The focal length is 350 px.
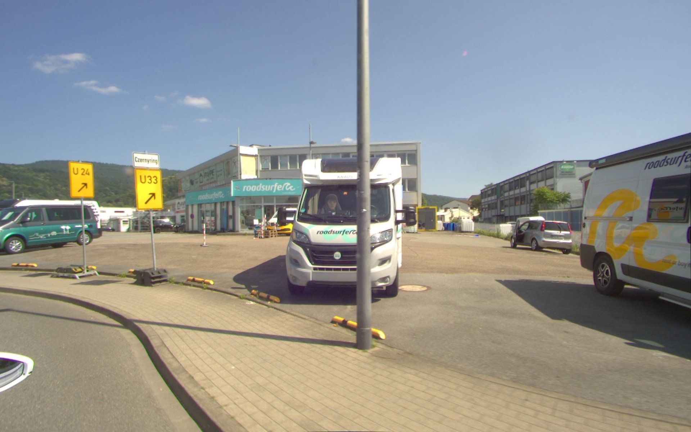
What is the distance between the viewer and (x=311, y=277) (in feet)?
19.1

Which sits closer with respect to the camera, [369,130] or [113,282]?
[369,130]

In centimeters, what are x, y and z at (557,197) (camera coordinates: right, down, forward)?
(2922, -338, 4888)

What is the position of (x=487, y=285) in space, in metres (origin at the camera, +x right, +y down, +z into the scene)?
(2.97, 1.27, 7.45)

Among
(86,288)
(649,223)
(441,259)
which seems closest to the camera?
(649,223)

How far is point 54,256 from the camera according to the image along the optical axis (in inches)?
507

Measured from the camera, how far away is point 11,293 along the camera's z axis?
8.05 metres

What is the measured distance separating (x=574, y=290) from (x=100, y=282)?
10849 mm

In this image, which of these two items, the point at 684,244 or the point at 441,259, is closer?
the point at 684,244

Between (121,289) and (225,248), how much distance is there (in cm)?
680

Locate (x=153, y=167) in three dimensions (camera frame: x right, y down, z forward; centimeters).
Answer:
(-449, -123, 823)

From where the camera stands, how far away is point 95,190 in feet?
32.1

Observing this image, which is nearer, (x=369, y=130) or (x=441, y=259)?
(x=369, y=130)

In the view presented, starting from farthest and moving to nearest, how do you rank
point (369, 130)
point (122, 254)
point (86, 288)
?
point (122, 254), point (86, 288), point (369, 130)

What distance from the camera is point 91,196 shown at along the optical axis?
384 inches

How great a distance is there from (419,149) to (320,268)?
4222 cm

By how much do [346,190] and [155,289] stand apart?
4693mm

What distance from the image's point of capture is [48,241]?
1574 centimetres

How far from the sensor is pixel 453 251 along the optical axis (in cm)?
1563

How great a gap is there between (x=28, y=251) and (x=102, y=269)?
25.5 ft

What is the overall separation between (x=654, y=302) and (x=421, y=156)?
40.9 m

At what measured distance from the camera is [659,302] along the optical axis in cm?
634

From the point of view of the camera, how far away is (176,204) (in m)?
80.0
